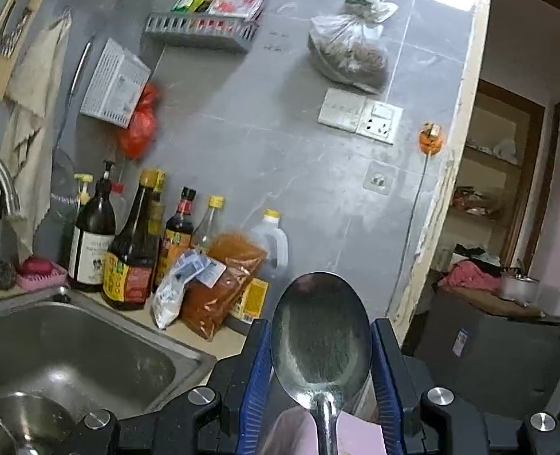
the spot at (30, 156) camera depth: 481mm
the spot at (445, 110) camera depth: 689mm
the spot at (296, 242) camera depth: 754mm
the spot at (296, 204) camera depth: 752mm
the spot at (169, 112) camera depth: 811mm
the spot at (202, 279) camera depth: 649mm
